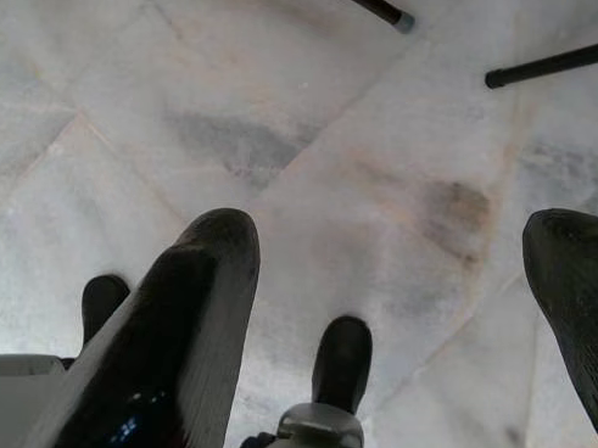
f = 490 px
- Please give distance of the point at <492, 404> from the point at <333, 324>.
a: 504 millimeters
b: 233 millimeters
- b
- what is distance of the point at <403, 275> to the camera
a: 659 millimeters
b: 373 millimeters
c: 1163 millimeters
- a
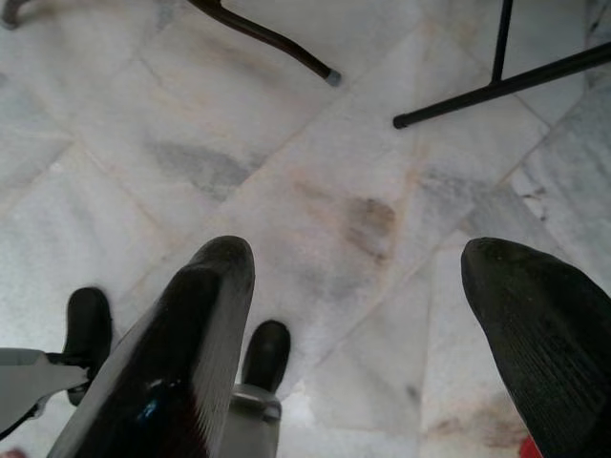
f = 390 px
- Please give distance of the point at <103, 133> from the point at <431, 16>.
a: 2313 millimeters
b: 1234 millimeters
c: 4335 millimeters
d: 658 millimeters
- d
- what is distance of the point at <201, 112> to the camera
a: 707 millimeters
b: 1488 millimeters
- a
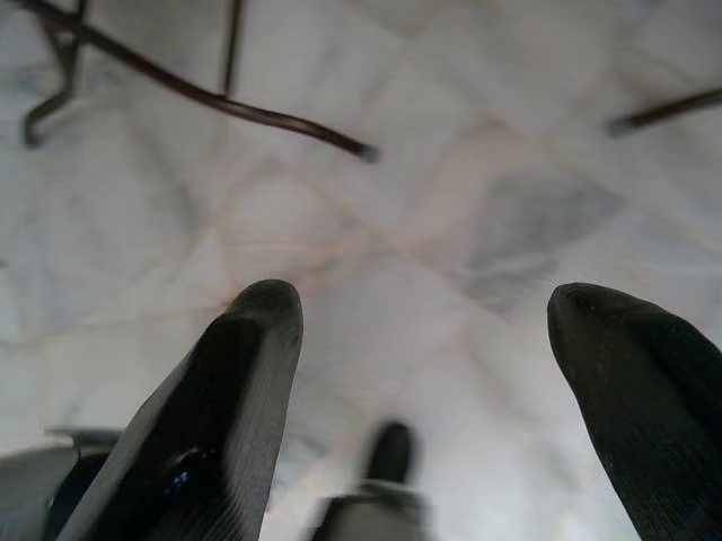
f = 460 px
- Please give distance of the point at <526, 460> from the point at <448, 109>.
a: 190 millimeters
b: 331 millimeters
c: 1000 millimeters
d: 575 millimeters
- d
- what is distance of the point at <551, 24> to the camera
a: 456 millimeters
b: 808 millimeters
- b
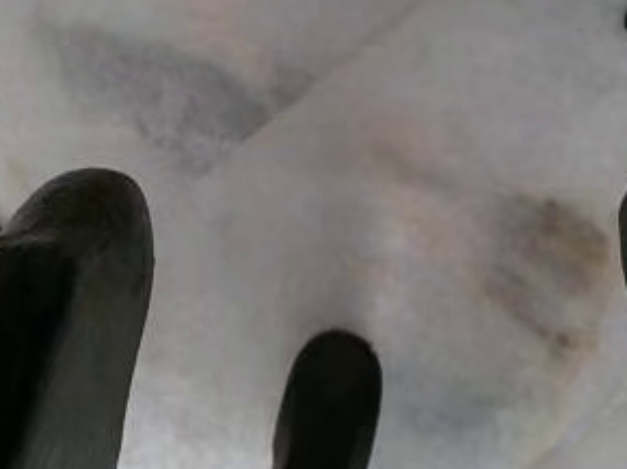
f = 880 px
- Please give distance of the point at <394, 394> from the point at <132, 223>.
a: 307 millimeters
b: 594 millimeters
- b
- what is distance of the point at <219, 35> to the camera
a: 346 millimeters
b: 665 millimeters
- b
